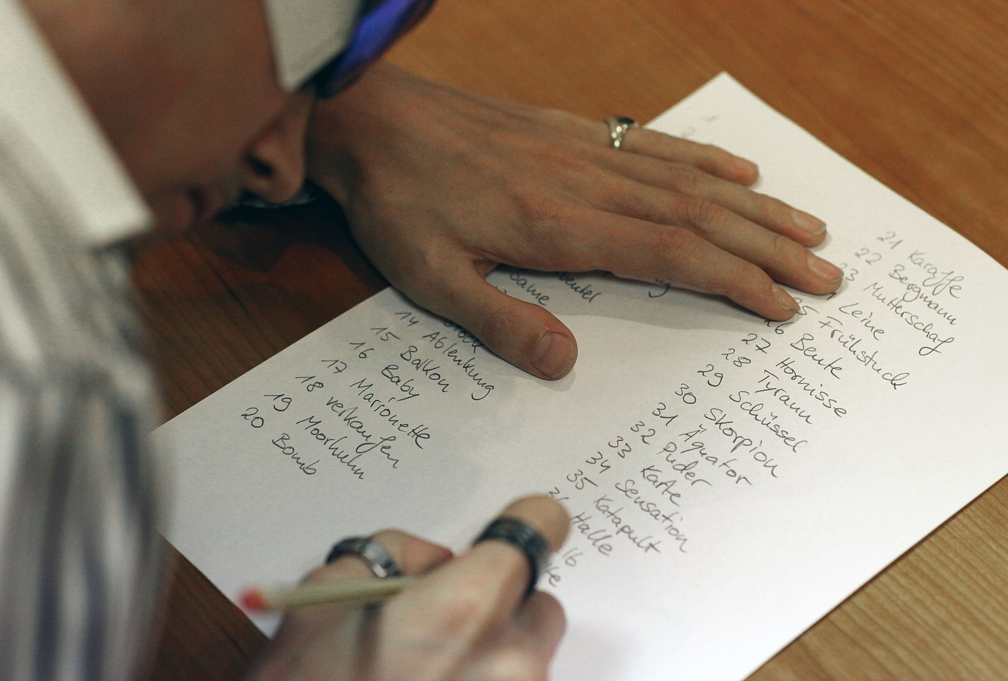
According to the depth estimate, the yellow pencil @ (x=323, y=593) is 351 mm from the camera.
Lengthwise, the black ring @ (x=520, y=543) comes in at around 21 mm.
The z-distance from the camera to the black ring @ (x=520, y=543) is 370 mm.
